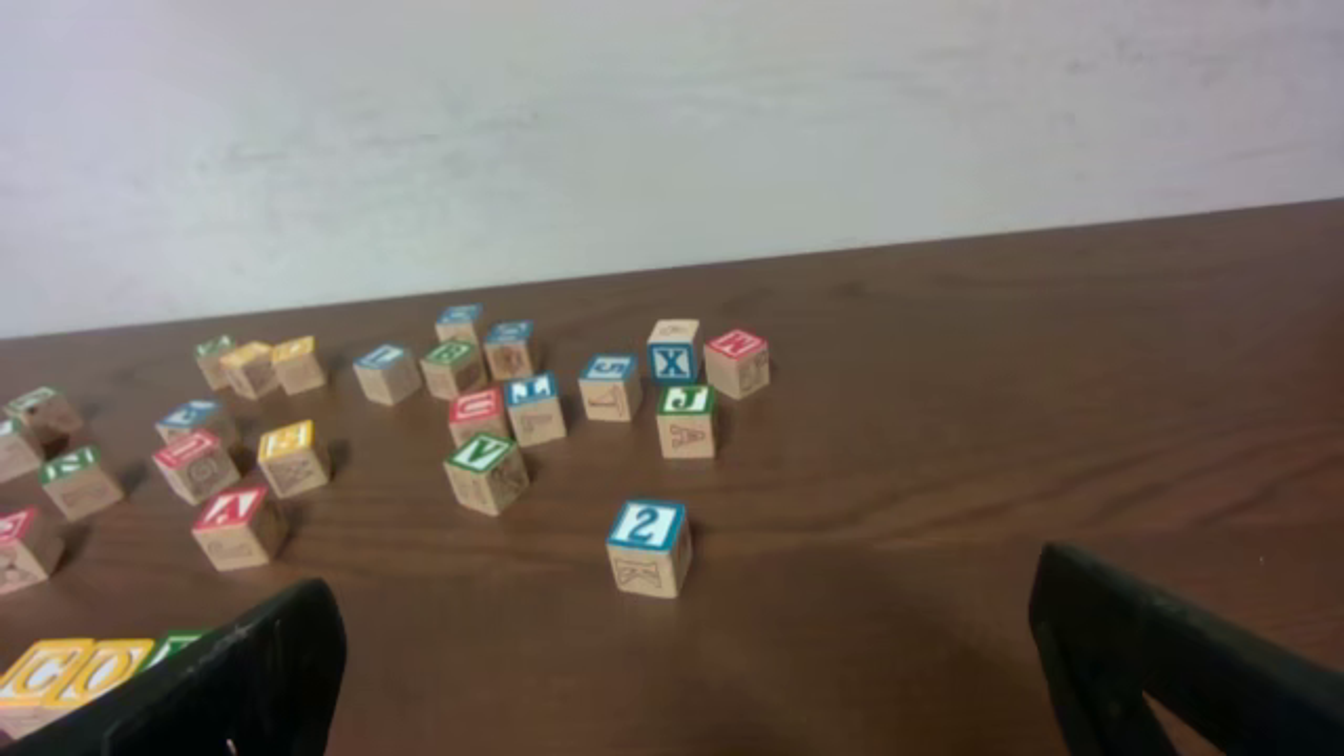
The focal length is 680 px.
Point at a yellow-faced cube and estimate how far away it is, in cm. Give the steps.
Location: (290, 454)
Edge pixels: (283, 429), (303, 489)
Apparent span = √((303 - 283)² + (489 - 429)²) = 63 px
True span ≈ 3.8 cm
Depth = focal length · true span / apparent span = 680 · 3.8 / 63 = 41.0 cm
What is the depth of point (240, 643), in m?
0.075
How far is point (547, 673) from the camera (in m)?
0.281
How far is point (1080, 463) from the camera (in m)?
0.342
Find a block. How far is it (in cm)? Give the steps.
Location: (652, 534)
Edge pixels: (649, 500), (649, 595)
Apparent span = 595 - 500 = 95 px
True span ≈ 4.2 cm
Depth = focal length · true span / apparent span = 680 · 4.2 / 95 = 30.1 cm
